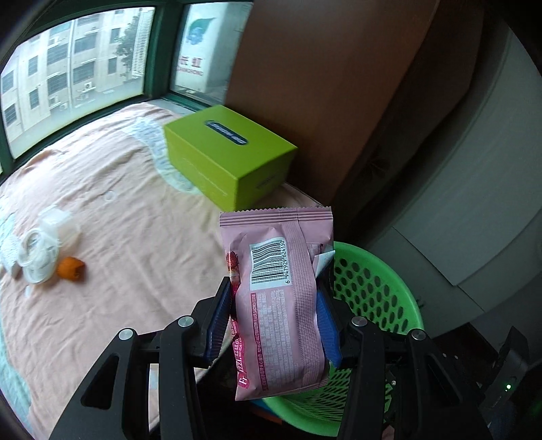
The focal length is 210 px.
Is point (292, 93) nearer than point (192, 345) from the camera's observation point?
No

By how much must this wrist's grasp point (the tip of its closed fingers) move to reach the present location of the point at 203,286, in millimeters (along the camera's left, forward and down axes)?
(86, 118, 37)

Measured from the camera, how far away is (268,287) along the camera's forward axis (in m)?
0.11

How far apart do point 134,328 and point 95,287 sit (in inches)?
3.27

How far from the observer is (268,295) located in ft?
0.34

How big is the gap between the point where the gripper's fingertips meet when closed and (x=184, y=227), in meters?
0.21

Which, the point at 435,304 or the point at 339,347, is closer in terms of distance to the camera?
the point at 339,347

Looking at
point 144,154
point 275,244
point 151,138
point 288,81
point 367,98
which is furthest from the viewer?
point 151,138

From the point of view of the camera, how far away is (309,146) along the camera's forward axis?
13.90 inches

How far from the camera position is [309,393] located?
12.97 inches

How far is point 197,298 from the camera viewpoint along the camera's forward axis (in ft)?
0.78

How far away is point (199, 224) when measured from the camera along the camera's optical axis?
30.6 cm

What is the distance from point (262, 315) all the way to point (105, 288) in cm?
23.8

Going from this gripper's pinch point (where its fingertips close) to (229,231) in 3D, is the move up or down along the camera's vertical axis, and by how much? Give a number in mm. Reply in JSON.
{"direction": "up", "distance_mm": 34}

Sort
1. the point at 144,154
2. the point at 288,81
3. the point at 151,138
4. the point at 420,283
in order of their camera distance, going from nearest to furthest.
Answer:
the point at 288,81 < the point at 144,154 < the point at 151,138 < the point at 420,283

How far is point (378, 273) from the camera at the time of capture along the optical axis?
0.992 ft

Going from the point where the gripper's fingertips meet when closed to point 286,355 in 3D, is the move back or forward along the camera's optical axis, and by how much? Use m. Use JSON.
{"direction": "back", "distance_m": 0.039}

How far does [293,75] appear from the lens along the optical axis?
0.28m

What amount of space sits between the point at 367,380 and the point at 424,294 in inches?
33.61

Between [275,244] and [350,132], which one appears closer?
[275,244]

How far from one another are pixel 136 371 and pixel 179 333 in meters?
0.02

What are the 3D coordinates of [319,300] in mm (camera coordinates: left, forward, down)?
(-25, 100, 35)

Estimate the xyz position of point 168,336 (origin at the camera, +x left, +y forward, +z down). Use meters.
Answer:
(0.038, 0.065, 0.040)

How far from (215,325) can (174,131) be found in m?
0.34

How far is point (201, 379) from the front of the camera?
0.592ft

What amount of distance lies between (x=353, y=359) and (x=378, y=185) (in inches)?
26.80

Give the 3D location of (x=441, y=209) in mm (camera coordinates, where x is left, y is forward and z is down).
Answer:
(-486, 443, -60)
